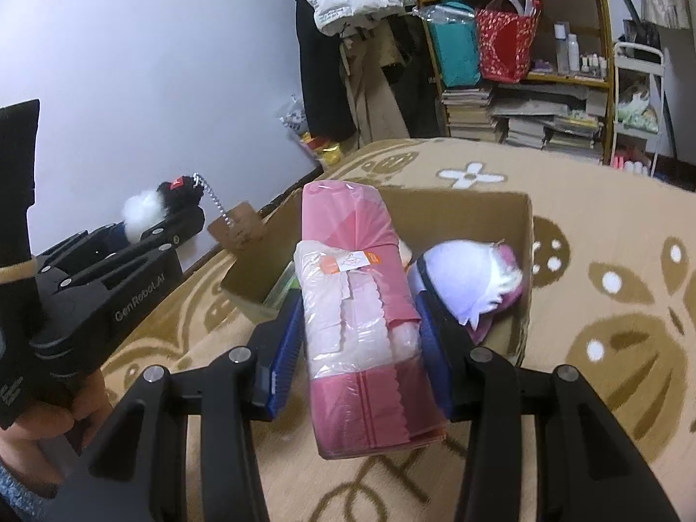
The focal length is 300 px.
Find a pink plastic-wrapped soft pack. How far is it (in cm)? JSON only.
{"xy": [357, 312], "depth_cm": 10.4}
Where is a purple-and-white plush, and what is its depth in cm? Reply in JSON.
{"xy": [464, 282], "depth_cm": 17.0}
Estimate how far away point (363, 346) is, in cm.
9.5
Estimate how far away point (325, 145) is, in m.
1.248
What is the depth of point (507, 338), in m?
0.234
